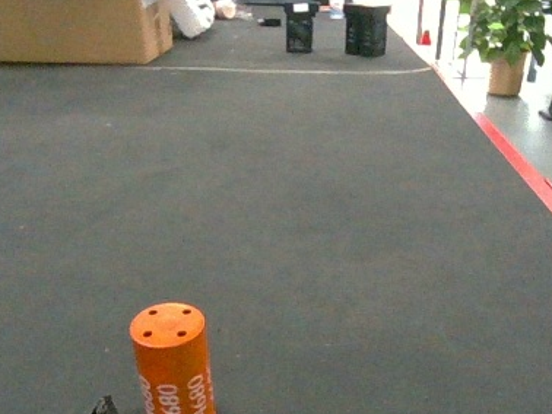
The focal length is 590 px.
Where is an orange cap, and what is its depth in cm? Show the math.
Position in the image: (173, 372)
Edge pixels: (138, 380), (209, 366)
Apparent span = √((209 − 138)² + (380 − 366)²) = 72 px
Actual span ≈ 4.2 cm
Depth = focal length × actual span / apparent span = 590 × 4.2 / 72 = 34.4 cm
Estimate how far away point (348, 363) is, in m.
0.442
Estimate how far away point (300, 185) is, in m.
0.778
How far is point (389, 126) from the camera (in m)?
1.026
